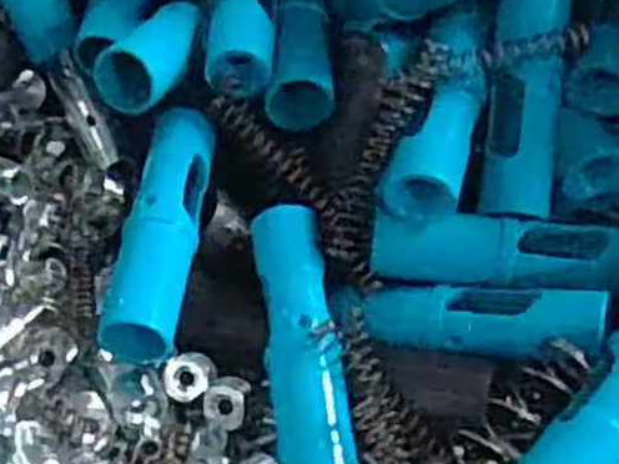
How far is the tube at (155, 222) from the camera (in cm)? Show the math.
Edge pixels: (192, 109), (129, 365)
True size ≈ 11.1 cm
Apparent size = √((192 − 129)² + (365 − 109)²) = 264 px
Focal length ≈ 1000 px
Depth = focal length × true size / apparent size = 1000 × 11.1 / 264 = 42.0 cm
